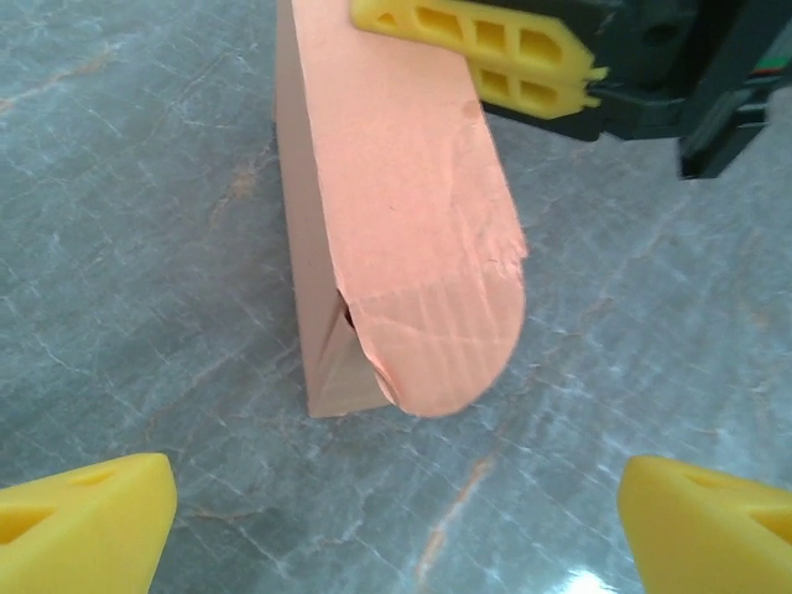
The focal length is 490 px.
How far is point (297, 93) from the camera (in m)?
0.14
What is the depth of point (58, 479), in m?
0.08
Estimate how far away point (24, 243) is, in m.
0.20
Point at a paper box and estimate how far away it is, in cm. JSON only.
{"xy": [396, 223], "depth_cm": 10.5}
